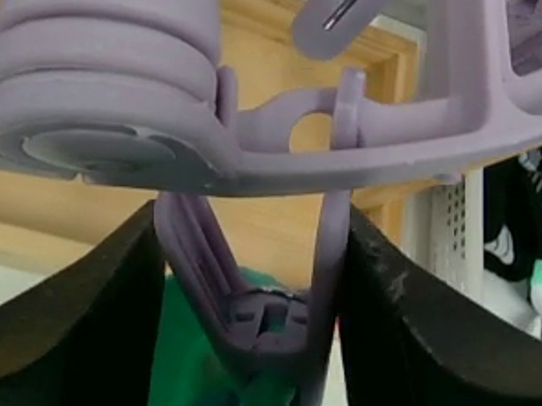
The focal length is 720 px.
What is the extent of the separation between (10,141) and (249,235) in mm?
453

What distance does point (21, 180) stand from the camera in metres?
0.47

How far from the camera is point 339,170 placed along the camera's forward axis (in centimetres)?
9.5

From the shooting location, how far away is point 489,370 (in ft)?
0.23

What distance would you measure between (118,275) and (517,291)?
21.38 inches

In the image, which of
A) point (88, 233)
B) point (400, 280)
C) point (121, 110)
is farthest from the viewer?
point (88, 233)

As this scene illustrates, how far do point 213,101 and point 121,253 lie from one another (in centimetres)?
3.7

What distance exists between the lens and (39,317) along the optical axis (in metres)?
0.09

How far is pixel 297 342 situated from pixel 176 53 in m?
0.06

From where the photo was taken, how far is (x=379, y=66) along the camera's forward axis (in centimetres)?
58.3

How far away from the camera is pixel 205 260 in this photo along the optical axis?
4.89 inches

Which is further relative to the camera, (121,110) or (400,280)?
(400,280)

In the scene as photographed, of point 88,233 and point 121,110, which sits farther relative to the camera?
point 88,233

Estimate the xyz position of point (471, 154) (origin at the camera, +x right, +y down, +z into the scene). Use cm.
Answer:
(2.8, -0.7, 10.1)

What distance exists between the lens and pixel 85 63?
74mm

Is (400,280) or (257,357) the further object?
(257,357)

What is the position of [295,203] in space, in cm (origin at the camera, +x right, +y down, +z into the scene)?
(1.9, 0.0, 55.1)

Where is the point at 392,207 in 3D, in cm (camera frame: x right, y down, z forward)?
(8.8, 0.2, 52.7)

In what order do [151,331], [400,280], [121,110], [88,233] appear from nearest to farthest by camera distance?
[121,110] < [400,280] < [151,331] < [88,233]

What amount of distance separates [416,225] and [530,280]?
0.317ft

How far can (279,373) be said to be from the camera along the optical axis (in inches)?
5.02

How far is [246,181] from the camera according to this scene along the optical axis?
0.294 ft
